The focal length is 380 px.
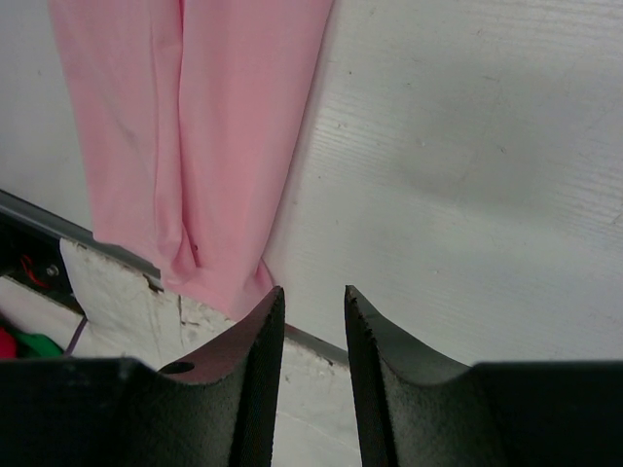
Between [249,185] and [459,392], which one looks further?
[249,185]

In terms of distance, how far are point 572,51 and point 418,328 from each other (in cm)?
17.8

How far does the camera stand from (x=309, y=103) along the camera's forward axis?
23.1 cm

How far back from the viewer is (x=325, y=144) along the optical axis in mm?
237

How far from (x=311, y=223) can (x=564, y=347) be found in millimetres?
173

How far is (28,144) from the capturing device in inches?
14.76

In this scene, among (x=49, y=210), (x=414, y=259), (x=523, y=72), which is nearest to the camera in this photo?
(x=523, y=72)

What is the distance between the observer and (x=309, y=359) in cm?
31.1

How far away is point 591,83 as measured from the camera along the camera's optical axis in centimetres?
16.9

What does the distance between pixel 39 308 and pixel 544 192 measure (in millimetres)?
603

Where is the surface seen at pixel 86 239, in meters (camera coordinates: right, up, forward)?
(-0.243, 0.000, 0.395)

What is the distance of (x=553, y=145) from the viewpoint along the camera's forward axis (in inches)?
7.26

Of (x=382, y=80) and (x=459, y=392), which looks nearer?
(x=459, y=392)

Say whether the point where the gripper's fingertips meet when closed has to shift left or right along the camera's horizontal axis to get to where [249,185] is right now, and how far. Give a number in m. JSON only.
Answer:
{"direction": "left", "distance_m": 0.048}

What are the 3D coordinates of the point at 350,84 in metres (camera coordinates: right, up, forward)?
(0.018, 0.088, 0.215)

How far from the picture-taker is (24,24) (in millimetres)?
309

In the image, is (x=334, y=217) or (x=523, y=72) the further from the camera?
(x=334, y=217)

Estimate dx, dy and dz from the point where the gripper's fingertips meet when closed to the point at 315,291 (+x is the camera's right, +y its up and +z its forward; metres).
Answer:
(-0.001, -0.021, 0.139)

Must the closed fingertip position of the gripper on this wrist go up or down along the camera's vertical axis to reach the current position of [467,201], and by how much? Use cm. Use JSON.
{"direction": "up", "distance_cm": 3.9}

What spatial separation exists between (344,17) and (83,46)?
21.6 centimetres

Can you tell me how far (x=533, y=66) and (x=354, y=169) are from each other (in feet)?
0.34

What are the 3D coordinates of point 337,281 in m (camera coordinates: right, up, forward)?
(0.013, -0.030, 0.276)

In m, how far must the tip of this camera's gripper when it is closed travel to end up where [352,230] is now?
0.11

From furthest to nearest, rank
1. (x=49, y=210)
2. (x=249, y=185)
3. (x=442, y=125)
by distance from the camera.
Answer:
(x=49, y=210) > (x=249, y=185) > (x=442, y=125)

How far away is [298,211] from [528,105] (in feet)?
0.49

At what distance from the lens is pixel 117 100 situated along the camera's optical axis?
29.8 centimetres

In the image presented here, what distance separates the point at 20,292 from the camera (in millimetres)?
521
